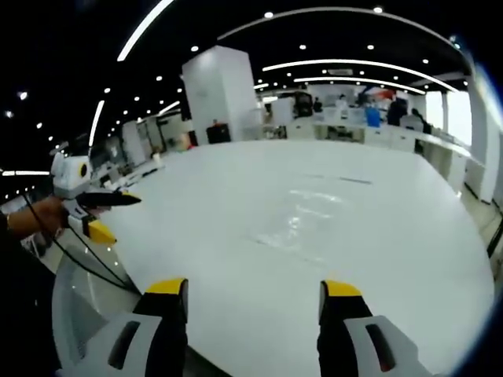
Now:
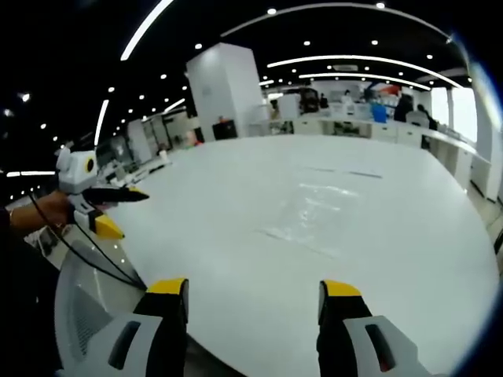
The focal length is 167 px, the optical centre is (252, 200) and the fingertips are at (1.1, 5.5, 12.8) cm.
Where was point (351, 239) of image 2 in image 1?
[341, 246]
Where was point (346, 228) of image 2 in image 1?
[335, 235]
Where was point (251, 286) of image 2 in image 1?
[242, 291]
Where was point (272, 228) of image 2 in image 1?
[262, 235]
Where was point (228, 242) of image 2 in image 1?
[219, 247]
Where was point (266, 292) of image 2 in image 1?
[255, 298]
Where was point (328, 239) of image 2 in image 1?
[317, 247]
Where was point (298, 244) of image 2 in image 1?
[287, 251]
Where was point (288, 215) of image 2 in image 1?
[279, 222]
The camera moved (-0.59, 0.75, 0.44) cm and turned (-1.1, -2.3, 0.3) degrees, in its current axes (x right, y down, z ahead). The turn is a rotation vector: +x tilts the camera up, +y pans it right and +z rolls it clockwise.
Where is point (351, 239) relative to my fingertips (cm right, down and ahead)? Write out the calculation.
Same point in image 1: (341, 246)
Lens distortion: too large to triangulate
Estimated depth ≈ 26.0 cm
Right of the camera ≈ 18.2 cm
Down from the camera ≈ 7.2 cm
Offset = (right, down, depth) - fingertips = (18.2, 7.2, 26.0) - (1.1, 5.5, 12.8) = (17.1, 1.7, 13.2) cm
Between the fingers? no
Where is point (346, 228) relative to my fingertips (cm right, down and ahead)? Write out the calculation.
Same point in image 1: (335, 235)
Lens distortion: too large to triangulate
Estimated depth ≈ 28.8 cm
Right of the camera ≈ 18.5 cm
Down from the camera ≈ 5.5 cm
Offset = (right, down, depth) - fingertips = (18.5, 5.5, 28.8) - (1.1, 5.5, 12.8) = (17.4, 0.0, 16.0) cm
Between the fingers? no
